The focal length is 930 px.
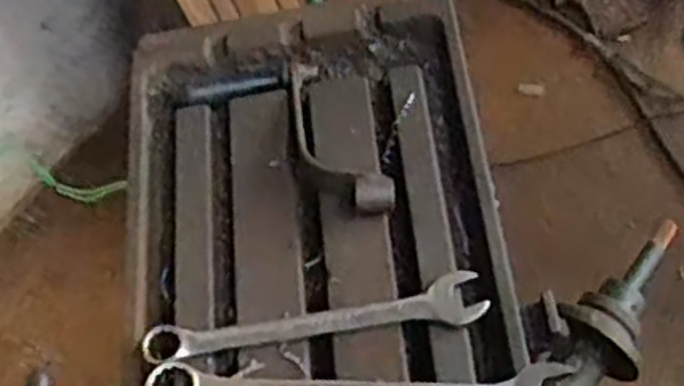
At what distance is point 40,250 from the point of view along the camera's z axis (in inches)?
71.96

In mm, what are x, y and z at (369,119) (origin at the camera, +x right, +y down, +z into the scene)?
(21, -56, 710)

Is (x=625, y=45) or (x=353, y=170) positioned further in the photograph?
(x=625, y=45)

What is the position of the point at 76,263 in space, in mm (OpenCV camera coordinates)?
(-490, 130, 1820)

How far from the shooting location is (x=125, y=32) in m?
1.859

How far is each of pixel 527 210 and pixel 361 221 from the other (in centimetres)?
99.3

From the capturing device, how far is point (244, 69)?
30.28 inches

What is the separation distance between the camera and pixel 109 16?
1.828 metres

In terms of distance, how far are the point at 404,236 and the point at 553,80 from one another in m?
1.236

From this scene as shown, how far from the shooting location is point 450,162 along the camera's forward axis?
682 millimetres

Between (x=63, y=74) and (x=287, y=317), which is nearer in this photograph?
(x=287, y=317)

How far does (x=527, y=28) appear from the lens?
71.06 inches

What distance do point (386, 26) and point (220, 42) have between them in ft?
0.447

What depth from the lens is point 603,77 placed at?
5.900ft

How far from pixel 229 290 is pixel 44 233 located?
4.110 feet

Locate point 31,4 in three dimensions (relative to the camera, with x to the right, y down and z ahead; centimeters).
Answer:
(-52.9, -32.6, 167.4)

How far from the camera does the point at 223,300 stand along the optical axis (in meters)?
0.676

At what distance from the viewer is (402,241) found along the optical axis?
25.01 inches

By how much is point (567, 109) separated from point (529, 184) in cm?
30.8

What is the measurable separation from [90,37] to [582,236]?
0.980 meters

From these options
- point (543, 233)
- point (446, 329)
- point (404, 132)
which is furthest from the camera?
point (543, 233)

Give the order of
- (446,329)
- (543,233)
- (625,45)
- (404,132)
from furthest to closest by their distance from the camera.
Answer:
1. (625,45)
2. (543,233)
3. (404,132)
4. (446,329)

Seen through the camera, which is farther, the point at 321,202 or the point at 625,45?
the point at 625,45
